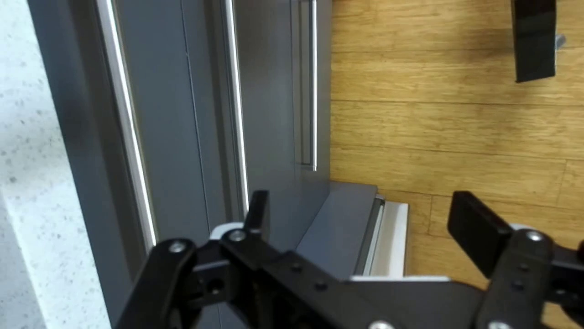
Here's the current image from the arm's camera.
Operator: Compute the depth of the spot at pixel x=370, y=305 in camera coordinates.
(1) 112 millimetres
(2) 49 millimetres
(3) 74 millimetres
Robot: (3) 74 millimetres
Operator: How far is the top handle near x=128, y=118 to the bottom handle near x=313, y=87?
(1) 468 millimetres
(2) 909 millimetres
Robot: (1) 468 millimetres
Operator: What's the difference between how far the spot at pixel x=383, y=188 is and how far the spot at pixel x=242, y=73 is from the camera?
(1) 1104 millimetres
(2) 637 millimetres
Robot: (2) 637 millimetres
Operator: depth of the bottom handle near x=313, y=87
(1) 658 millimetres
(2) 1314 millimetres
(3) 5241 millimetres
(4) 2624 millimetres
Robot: (1) 658 millimetres
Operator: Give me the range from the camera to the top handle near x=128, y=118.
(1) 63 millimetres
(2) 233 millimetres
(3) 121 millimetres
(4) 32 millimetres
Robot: (2) 233 millimetres
